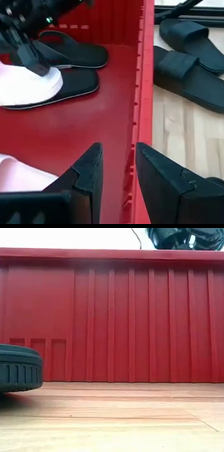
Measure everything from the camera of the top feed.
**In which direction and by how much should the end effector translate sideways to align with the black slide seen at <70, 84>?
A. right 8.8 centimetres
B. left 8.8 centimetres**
B.

